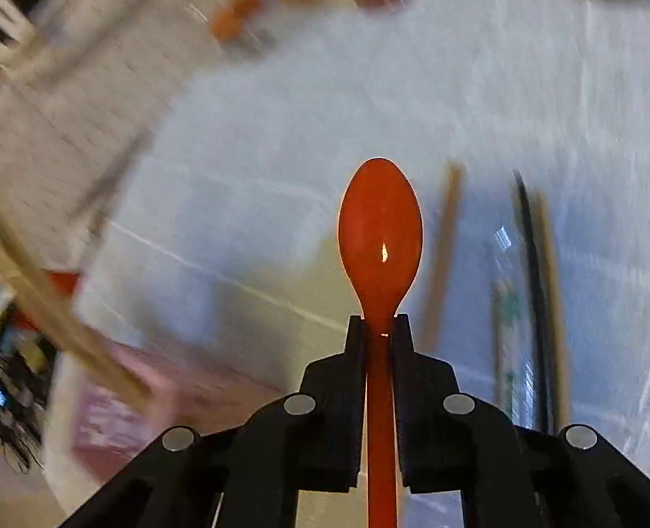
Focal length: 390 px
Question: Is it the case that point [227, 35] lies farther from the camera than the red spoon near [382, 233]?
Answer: yes

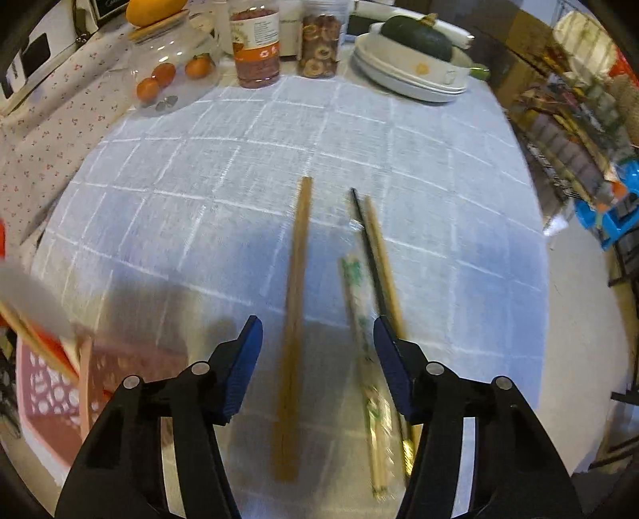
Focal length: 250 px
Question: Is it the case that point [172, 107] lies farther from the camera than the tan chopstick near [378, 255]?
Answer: yes

